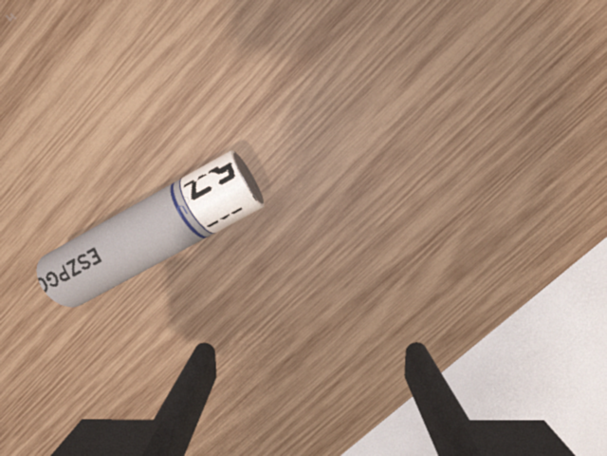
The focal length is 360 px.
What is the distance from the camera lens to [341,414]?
127 mm

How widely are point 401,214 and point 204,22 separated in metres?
0.08

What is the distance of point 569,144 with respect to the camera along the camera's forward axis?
109mm

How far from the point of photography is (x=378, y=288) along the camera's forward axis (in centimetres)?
11.8

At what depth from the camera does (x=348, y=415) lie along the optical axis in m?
0.13

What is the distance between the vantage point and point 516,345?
12.2 centimetres

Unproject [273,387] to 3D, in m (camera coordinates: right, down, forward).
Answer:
(-0.010, 0.056, 0.125)

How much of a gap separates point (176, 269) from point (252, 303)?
0.090 ft

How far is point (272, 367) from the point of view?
12.4 centimetres

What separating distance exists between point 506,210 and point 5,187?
15.9 centimetres

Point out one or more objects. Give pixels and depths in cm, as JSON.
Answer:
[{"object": "battery", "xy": [150, 231], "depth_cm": 9.6}]

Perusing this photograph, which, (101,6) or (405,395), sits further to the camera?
(405,395)

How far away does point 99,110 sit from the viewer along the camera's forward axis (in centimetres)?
10.8

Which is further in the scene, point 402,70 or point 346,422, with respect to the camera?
point 346,422

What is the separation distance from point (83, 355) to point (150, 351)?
0.076ft

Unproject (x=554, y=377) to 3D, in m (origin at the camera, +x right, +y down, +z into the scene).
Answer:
(0.087, 0.052, 0.124)

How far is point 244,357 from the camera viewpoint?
12.3 cm
